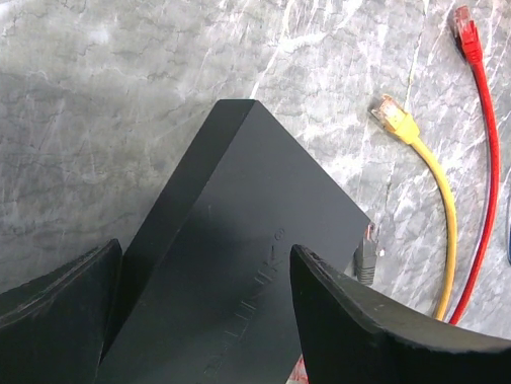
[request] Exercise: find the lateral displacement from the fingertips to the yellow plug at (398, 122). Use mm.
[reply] Right by 109 millimeters
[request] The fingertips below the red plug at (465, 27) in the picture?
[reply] Yes
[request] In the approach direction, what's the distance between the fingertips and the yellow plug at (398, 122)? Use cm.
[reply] About 10.2 centimeters
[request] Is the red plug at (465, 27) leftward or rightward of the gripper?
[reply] Right
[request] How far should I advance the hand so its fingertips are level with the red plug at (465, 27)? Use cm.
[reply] About 17.0 centimeters
